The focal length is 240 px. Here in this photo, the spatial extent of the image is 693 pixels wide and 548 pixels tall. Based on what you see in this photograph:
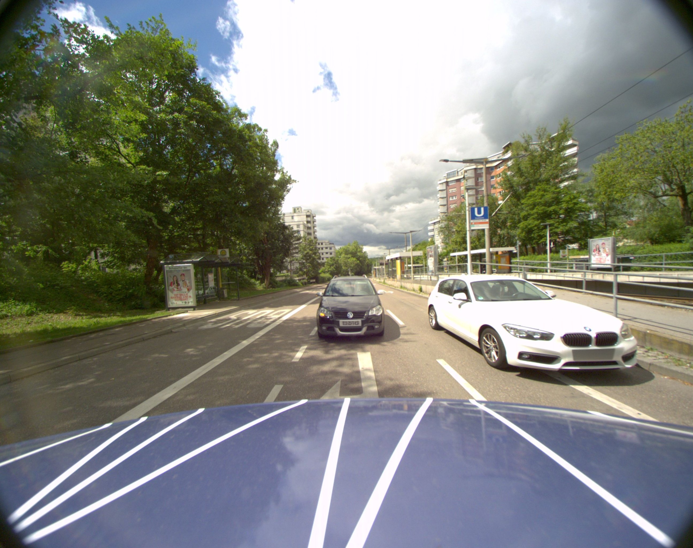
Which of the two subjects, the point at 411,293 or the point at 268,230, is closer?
the point at 411,293

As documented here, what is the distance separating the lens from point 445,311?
5.55 meters

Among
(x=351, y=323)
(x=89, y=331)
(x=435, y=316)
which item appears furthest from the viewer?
(x=89, y=331)

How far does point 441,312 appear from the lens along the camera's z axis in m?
5.74

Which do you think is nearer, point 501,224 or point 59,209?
point 59,209

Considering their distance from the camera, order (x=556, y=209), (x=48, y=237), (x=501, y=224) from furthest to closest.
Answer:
(x=501, y=224) > (x=556, y=209) > (x=48, y=237)

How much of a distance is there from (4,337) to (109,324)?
2424 mm

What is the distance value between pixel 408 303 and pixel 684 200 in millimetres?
30283

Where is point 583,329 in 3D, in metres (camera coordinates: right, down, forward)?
(3.28, 0.73, 3.39)

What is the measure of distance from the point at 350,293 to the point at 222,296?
38.3 ft

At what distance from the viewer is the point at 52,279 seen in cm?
1168

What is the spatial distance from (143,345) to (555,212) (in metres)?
52.5

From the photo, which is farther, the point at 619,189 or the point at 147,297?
the point at 619,189

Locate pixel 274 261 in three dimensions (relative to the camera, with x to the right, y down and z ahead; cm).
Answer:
(-902, -192, 2986)

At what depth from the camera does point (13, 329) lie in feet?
28.0

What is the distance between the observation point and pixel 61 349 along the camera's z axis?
5.93 meters

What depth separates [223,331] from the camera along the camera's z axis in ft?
25.7

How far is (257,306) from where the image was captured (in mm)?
14041

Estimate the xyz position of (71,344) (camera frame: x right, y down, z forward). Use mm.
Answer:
(-7173, 1765, 6320)

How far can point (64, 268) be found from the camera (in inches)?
629

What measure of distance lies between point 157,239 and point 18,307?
18.7ft

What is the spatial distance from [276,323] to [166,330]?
3.40 metres

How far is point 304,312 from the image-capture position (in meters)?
11.3
